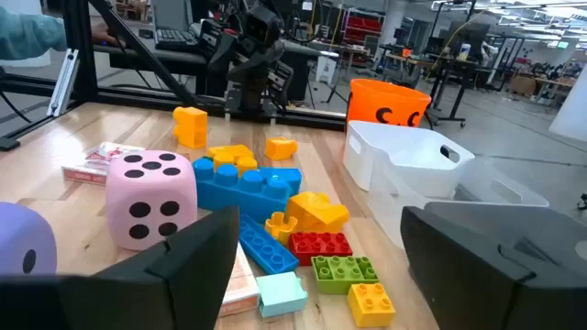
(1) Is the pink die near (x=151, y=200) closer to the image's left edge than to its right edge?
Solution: Yes
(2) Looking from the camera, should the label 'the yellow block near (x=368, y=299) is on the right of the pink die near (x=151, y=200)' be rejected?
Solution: No
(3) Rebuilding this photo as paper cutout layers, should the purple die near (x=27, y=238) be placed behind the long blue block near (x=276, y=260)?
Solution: No
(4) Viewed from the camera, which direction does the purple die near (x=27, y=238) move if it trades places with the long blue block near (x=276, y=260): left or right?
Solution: Right
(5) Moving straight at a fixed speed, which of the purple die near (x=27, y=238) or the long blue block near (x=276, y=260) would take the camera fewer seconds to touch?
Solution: The purple die
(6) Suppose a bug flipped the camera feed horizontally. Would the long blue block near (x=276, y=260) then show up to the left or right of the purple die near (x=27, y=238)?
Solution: Left
